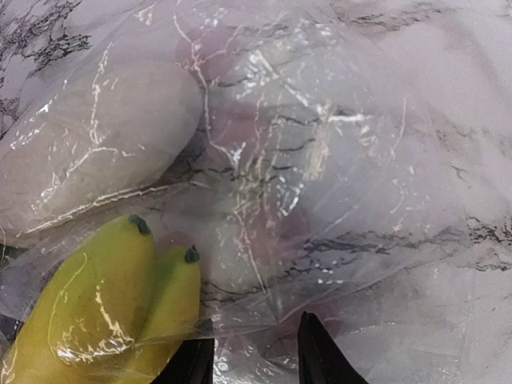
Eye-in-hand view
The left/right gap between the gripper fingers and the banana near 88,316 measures 2.0 inches to the left.
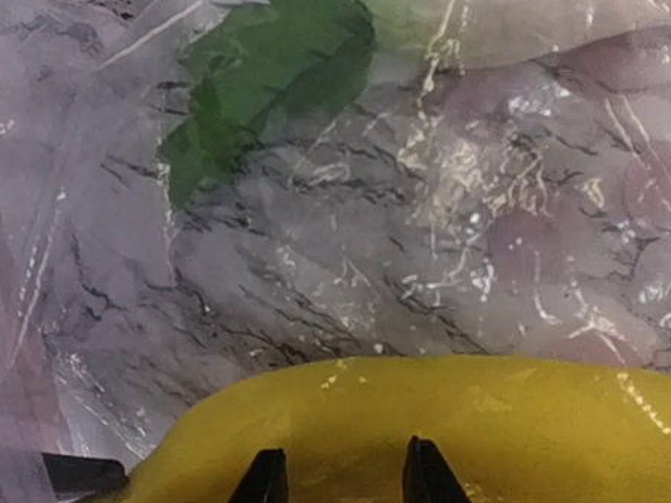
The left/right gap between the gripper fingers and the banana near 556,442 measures 1.8 inches to the right.
